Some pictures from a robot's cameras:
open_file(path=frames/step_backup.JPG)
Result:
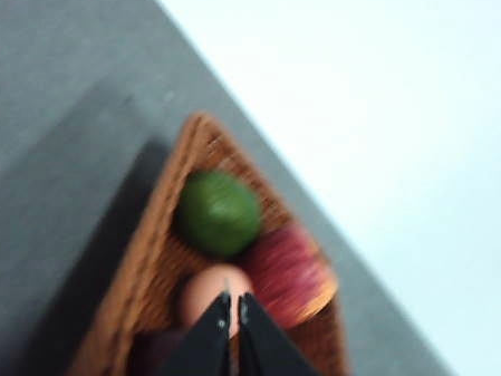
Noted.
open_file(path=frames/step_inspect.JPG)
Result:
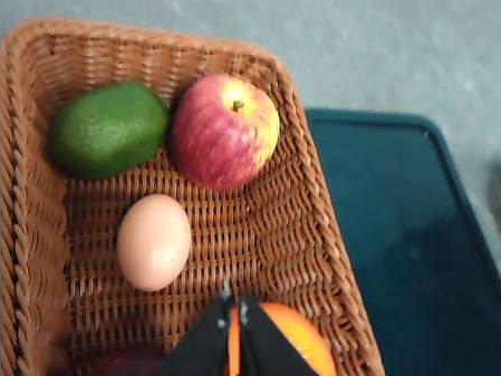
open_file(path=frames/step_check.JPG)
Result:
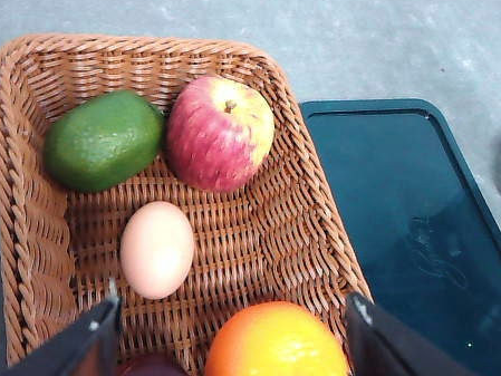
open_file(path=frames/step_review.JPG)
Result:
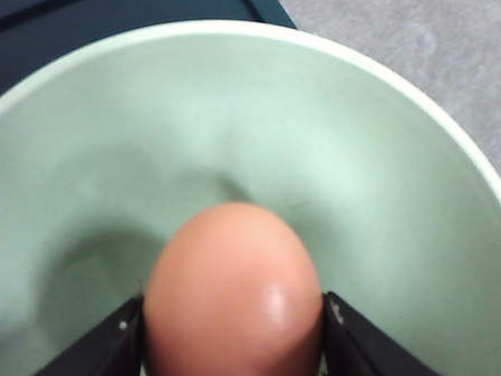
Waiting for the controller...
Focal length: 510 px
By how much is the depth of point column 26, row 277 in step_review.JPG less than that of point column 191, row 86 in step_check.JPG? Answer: 19.3 cm
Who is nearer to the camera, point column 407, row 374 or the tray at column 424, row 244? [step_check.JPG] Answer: Point column 407, row 374
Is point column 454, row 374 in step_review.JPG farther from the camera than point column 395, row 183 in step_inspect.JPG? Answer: Nope
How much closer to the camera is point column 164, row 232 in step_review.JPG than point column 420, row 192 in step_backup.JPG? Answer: 65.1 cm
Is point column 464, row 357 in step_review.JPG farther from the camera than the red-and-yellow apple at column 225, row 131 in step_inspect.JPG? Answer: Nope
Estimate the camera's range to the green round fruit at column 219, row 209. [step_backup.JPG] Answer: 34.7 cm
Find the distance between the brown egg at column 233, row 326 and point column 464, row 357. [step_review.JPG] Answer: 5.9 cm
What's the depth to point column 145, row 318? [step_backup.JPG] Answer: 28.9 cm
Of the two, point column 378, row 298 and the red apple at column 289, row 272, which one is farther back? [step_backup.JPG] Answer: Point column 378, row 298
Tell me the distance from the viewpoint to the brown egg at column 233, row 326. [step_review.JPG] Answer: 10.7 cm
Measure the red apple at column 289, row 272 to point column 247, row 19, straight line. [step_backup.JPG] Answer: 44.6 cm
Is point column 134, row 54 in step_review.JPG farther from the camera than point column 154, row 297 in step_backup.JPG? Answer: Nope
